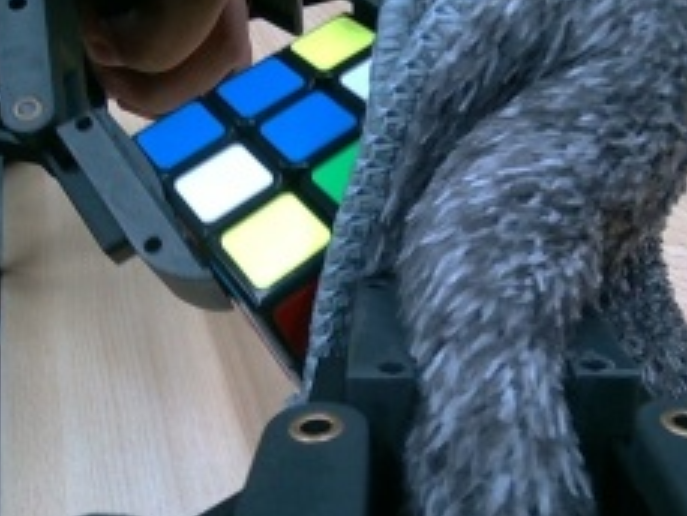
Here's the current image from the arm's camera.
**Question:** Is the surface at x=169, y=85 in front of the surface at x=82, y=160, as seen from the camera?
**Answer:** no

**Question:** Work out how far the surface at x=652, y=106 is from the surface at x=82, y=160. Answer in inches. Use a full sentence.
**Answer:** The surface at x=652, y=106 and the surface at x=82, y=160 sit about 3.7 inches from each other.

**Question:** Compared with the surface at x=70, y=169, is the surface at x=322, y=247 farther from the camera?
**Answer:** no

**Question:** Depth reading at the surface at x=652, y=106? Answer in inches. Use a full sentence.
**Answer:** In this image, the depth of the surface at x=652, y=106 is roughly 3.3 inches.

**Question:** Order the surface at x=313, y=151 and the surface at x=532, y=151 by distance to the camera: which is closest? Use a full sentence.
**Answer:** Looking at the surface at x=313, y=151 and the surface at x=532, y=151, the camera sits closer to the surface at x=532, y=151.

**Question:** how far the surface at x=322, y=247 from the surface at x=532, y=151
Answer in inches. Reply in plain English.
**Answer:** Straight-line distance, the surface at x=322, y=247 to the surface at x=532, y=151: 1.3 inches.

